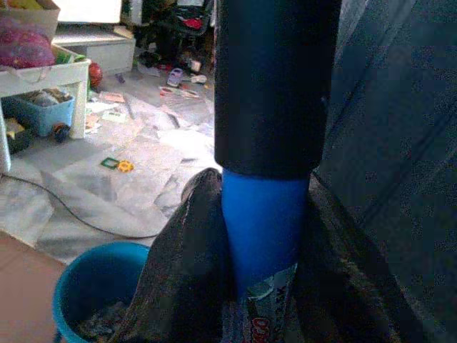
<question>For a two-finger grasp, how wide is the blue handle?</question>
<answer>The breadth of the blue handle is about 1.7 cm.</answer>
<question>Depth to the blue handle, please.</question>
<answer>From the lens, the blue handle is about 6.5 cm away.</answer>
